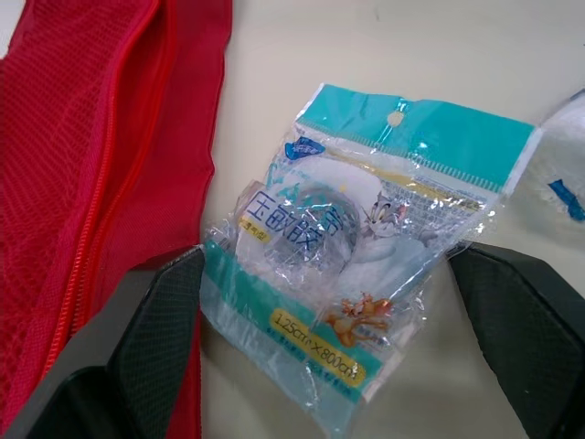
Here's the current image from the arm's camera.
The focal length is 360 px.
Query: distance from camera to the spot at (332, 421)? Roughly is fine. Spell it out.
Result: Eight centimetres.
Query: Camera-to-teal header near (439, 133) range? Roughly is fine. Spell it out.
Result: Ten centimetres.
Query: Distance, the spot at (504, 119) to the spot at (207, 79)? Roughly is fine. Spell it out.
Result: Eleven centimetres.
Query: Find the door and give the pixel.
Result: Not in frame.
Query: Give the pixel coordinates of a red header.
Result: Not in the image.
